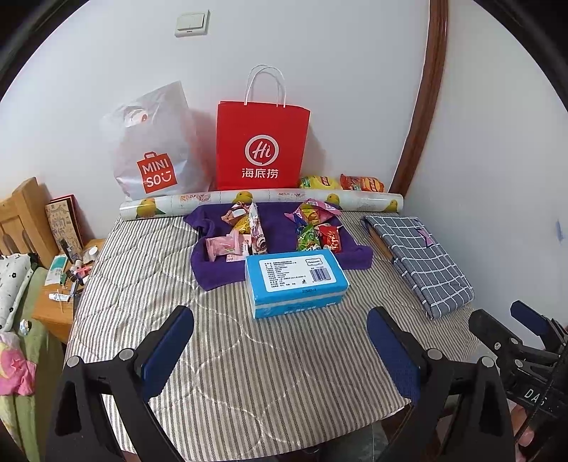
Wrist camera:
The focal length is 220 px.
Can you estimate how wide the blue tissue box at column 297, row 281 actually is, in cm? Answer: Roughly 9.9 centimetres.
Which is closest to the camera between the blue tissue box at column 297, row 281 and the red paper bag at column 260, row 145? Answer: The blue tissue box.
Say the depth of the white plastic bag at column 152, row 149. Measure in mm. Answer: Roughly 401 millimetres.
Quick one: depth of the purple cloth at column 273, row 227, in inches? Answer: Roughly 20.4 inches.
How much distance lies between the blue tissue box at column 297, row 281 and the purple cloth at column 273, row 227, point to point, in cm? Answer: Roughly 21.9 centimetres.
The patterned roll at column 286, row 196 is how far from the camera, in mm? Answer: Roughly 551 millimetres.
